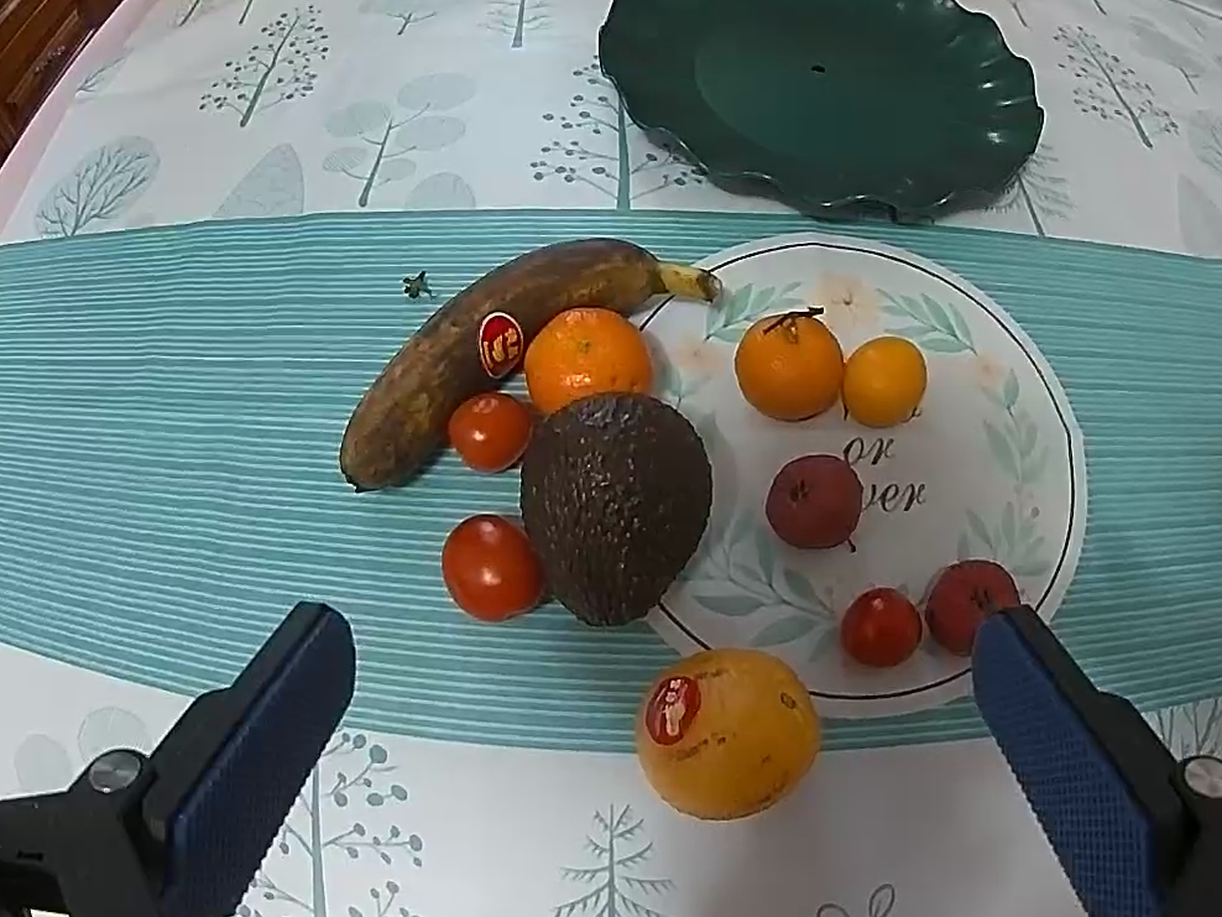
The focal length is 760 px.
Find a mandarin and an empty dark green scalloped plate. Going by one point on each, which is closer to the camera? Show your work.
Mandarin: at (589, 360), depth ≈ 26.3 cm
Empty dark green scalloped plate: at (821, 82), depth ≈ 38.2 cm
Depths: 26.3 < 38.2
Closer to the camera: mandarin
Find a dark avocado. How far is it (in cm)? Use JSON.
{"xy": [617, 509], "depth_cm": 22.1}
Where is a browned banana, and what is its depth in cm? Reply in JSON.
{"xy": [475, 354], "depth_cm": 27.1}
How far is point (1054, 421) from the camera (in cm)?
29.3
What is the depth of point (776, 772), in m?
0.184
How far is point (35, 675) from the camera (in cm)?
22.7
